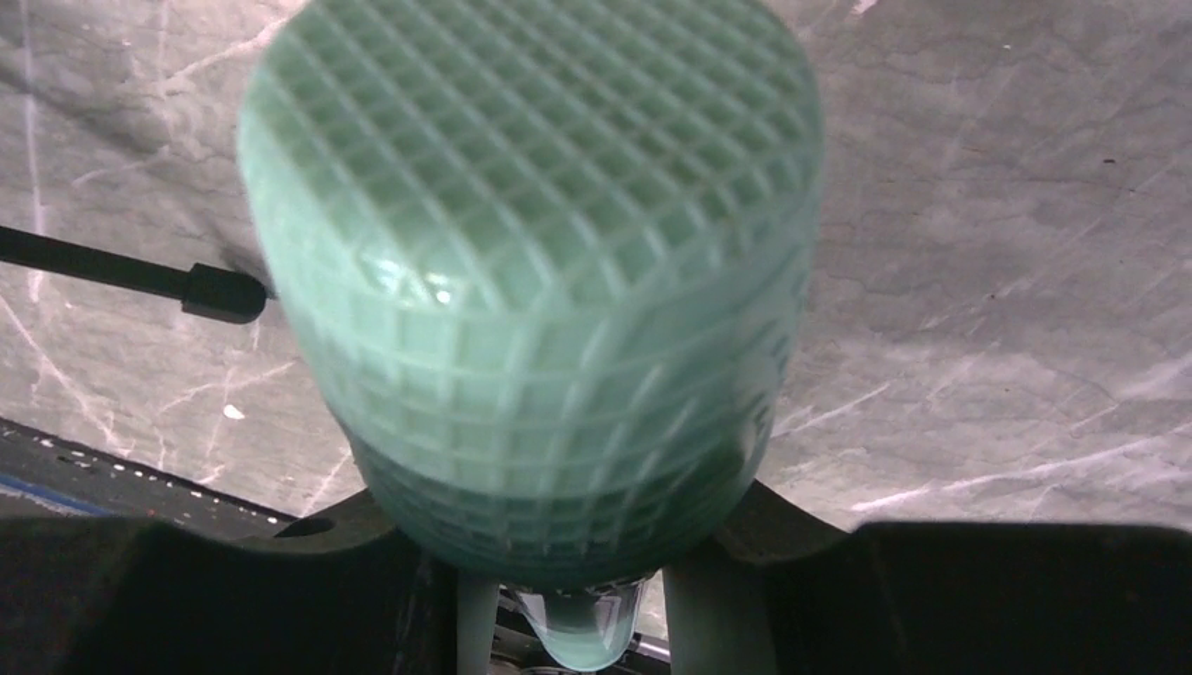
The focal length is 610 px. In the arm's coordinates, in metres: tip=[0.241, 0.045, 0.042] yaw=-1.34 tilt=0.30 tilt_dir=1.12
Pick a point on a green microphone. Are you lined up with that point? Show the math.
Green microphone: pixel (532, 162)
Going straight down, the gripper lands at: (616, 323)
Gap right in the image ≈ 0.011 m (measured parallel to the ground, though from here the point appears left of the landing spot)
Gap up in the image ≈ 0.087 m
Image right, in the arm's axes = (cos(yaw), sin(yaw)) = (cos(-1.34), sin(-1.34)) = (0.229, -0.973)
Image up, in the arm's axes = (-sin(yaw), cos(yaw)) = (0.973, 0.229)
Move = gap right · image right + gap up · image up = 0.011 · (0.229, -0.973) + 0.087 · (0.973, 0.229) = (0.087, 0.009) m
Goal = tip + move = (0.241, 0.045) + (0.087, 0.009) = (0.328, 0.054) m
Length of the move = √(0.087² + 0.009²) = 0.087 m
Lined up (within 0.02 m)? 0.087 ≥ 0.02, so no
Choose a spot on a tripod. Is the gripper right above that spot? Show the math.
Tripod: pixel (221, 294)
Going straight down, the gripper lands at: (616, 323)
Gap right in the image ≈ -0.122 m
Gap up in the image ≈ 0.000 m
Image right, in the arm's axes = (cos(yaw), sin(yaw)) = (cos(-1.34), sin(-1.34)) = (0.229, -0.973)
Image up, in the arm's axes = (-sin(yaw), cos(yaw)) = (0.973, 0.229)
Move = gap right · image right + gap up · image up = -0.122 · (0.229, -0.973) + 0.000 · (0.973, 0.229) = (-0.028, 0.119) m
Goal = tip + move = (0.241, 0.045) + (-0.028, 0.119) = (0.213, 0.164) m
Length of the move = √((-0.028)² + 0.119²) = 0.122 m
Lined up (within 0.02 m)? 0.122 ≥ 0.02, so no
